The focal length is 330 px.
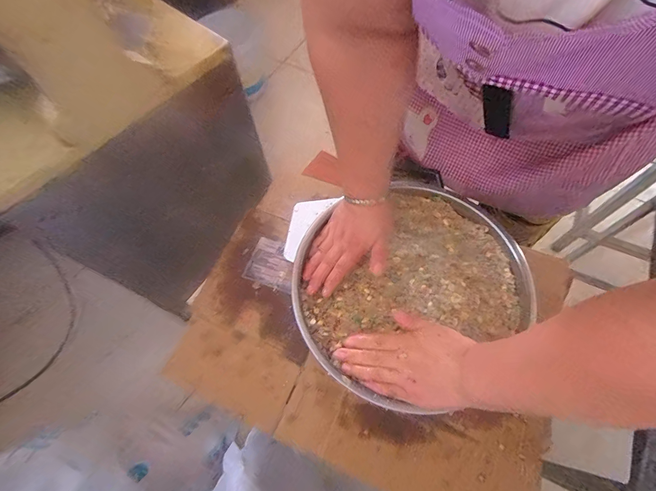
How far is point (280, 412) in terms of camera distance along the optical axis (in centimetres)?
47.0

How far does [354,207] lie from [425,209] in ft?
0.45

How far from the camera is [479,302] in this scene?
0.47 meters

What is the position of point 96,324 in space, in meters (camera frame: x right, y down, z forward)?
(-0.681, 0.233, 0.974)

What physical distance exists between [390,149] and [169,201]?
456 mm

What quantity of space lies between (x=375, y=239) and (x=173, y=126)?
0.38 metres

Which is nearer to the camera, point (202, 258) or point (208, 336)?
point (208, 336)

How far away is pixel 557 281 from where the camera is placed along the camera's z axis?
543 millimetres

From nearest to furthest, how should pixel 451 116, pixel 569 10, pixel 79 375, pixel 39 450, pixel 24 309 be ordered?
pixel 569 10 → pixel 451 116 → pixel 39 450 → pixel 79 375 → pixel 24 309

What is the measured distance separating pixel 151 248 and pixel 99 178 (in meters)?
0.21

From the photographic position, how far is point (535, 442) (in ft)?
1.45

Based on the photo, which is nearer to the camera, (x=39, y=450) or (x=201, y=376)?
(x=201, y=376)

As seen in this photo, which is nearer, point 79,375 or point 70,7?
point 70,7

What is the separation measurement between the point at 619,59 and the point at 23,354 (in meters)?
1.69

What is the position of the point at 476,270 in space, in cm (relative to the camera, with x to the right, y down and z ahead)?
(22.3, 3.8, 49.7)

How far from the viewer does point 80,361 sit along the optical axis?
971 millimetres

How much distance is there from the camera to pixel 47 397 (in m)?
0.93

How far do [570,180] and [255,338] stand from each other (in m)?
0.53

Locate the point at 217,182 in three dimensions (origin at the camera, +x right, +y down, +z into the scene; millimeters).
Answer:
(-236, -135, 709)

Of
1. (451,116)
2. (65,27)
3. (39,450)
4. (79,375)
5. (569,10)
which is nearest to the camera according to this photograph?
(569,10)

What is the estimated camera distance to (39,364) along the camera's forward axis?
1.21 m

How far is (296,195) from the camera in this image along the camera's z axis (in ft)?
2.06

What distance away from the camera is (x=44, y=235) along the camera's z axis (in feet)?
1.60
